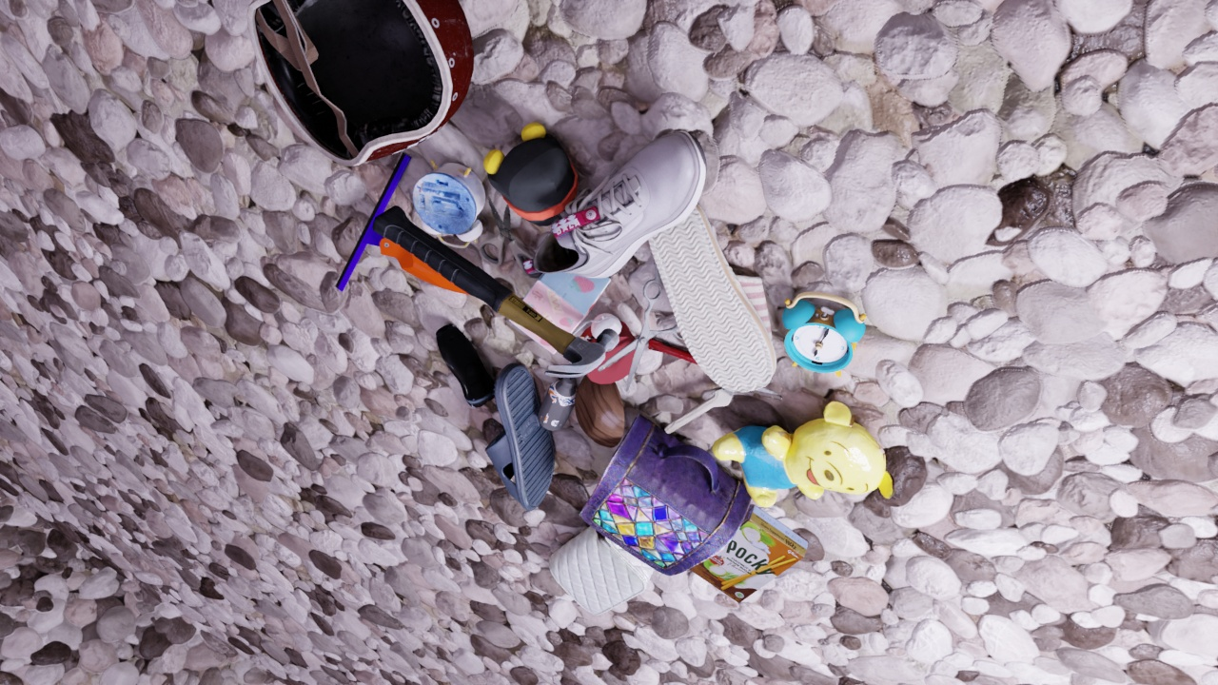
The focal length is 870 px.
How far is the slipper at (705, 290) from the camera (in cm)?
109.2
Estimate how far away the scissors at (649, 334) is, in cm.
114.2
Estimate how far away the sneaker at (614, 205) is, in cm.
101.5
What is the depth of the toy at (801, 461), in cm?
117.4
